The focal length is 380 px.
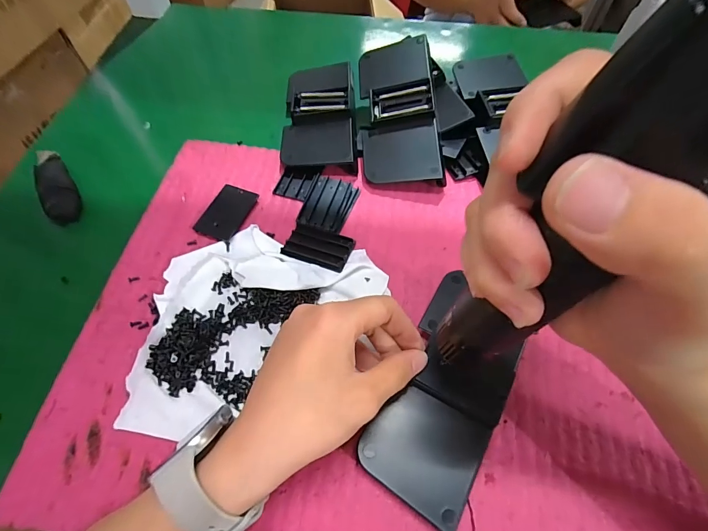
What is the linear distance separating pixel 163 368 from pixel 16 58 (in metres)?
1.26

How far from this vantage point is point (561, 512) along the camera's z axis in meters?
0.23

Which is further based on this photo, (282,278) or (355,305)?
(282,278)

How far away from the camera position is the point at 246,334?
11.27 inches

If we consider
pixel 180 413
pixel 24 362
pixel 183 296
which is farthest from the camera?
pixel 24 362

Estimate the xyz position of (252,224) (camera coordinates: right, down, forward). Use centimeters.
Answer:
(-8.9, -3.6, 33.0)

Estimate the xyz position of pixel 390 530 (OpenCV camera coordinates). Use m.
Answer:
(0.022, 0.161, 0.228)

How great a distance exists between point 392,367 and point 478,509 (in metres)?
0.11

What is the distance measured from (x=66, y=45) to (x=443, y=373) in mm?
1588

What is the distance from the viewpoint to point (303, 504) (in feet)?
0.77

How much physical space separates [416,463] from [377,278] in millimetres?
136

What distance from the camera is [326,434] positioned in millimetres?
190

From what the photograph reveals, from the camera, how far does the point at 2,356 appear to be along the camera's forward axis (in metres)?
0.32

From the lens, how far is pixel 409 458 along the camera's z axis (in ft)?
0.76

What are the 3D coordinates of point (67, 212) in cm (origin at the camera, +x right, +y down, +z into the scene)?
(-25.7, -4.7, 33.8)

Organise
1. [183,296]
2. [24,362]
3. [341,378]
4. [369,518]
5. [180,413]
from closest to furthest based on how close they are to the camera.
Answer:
1. [341,378]
2. [369,518]
3. [180,413]
4. [183,296]
5. [24,362]

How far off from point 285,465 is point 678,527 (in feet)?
0.79

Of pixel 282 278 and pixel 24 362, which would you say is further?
pixel 24 362

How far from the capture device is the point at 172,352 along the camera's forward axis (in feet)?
0.89

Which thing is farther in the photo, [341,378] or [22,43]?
[22,43]

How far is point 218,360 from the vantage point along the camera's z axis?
0.28 m

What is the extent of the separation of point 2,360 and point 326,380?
1.022 ft

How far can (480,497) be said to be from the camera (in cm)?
23.6
